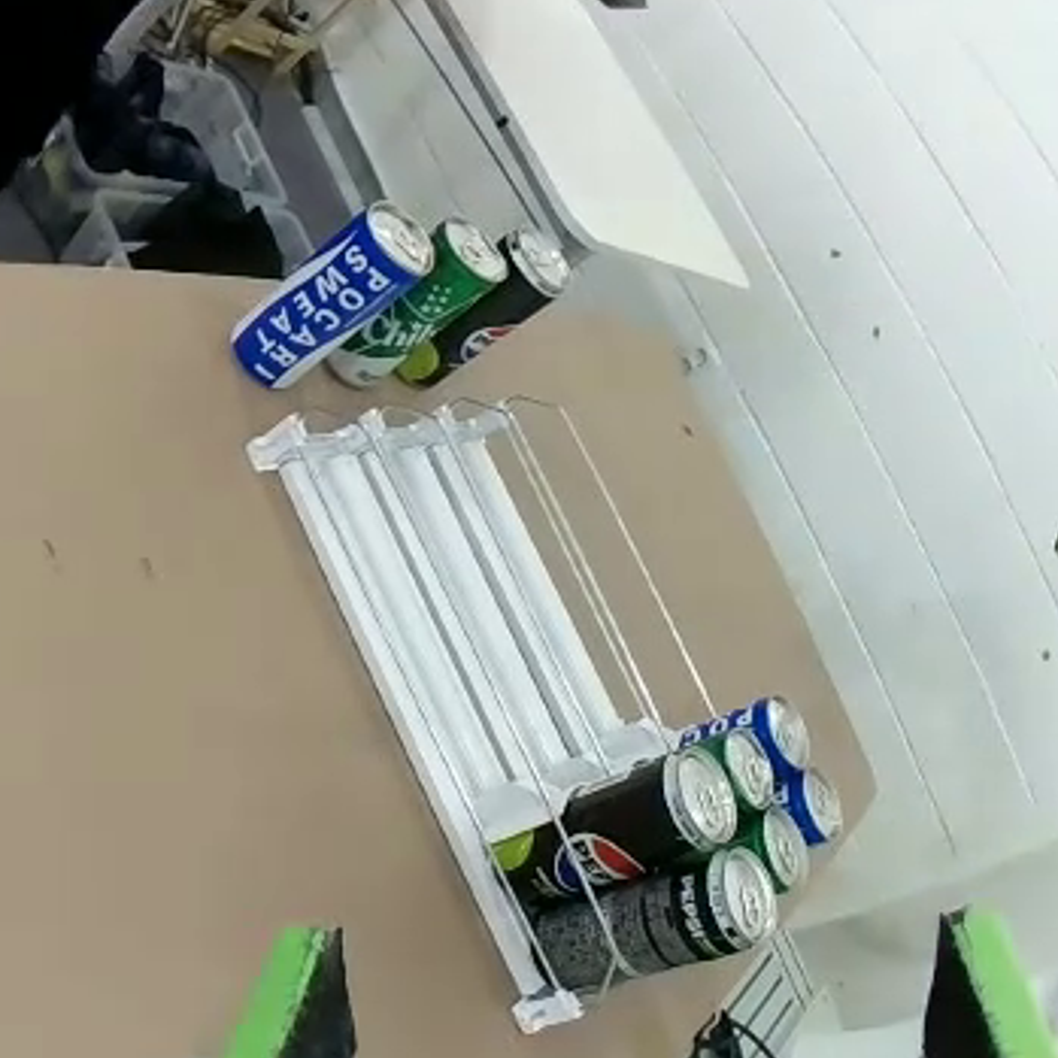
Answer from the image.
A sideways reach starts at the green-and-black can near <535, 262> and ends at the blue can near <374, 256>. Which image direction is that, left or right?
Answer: Left.
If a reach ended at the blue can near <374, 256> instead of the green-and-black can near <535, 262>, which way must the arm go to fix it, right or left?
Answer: Right.
